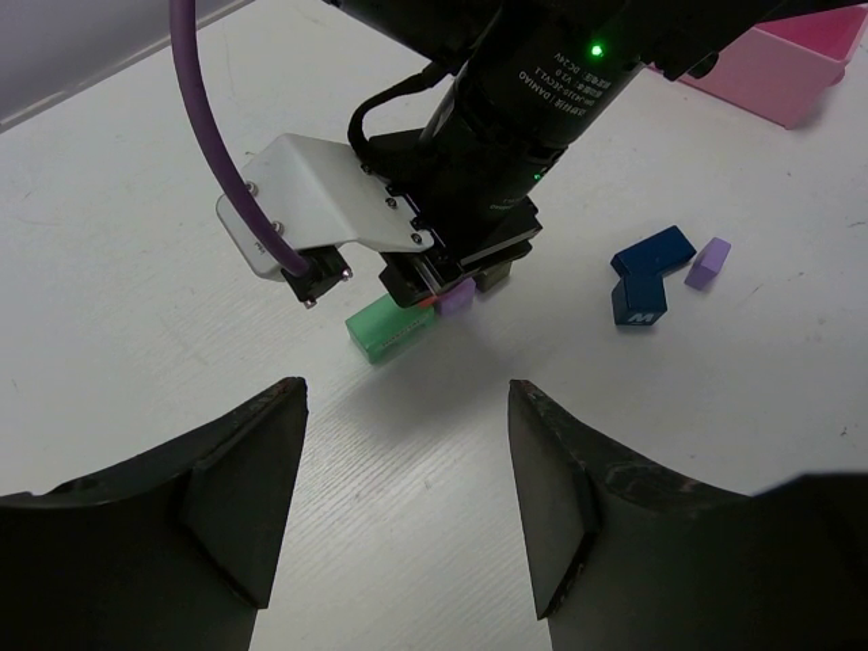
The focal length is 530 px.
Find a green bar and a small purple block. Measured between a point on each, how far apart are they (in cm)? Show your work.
Green bar: at (381, 328), depth ≈ 38.2 cm
Small purple block: at (709, 261), depth ≈ 39.7 cm
Offset across the image ≈ 25.0 cm
Depth offset = 39.7 - 38.2 = 1.5 cm
Distance = √(offset across the image² + depth offset²) = √(25.0² + 1.5²) = 25.0 cm
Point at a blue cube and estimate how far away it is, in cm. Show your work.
Pixel: (640, 294)
Opposite edges: (612, 301), (665, 301)
Apparent span = 665 - 612 = 53 px
Real span ≈ 3.7 cm
Depth = focal length · real span / apparent span = 530 · 3.7 / 53 = 37.0 cm
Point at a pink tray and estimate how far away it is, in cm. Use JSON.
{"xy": [776, 71], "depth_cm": 44.6}
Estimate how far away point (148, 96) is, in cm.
50.3
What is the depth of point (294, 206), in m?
0.20
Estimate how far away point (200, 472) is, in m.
0.08
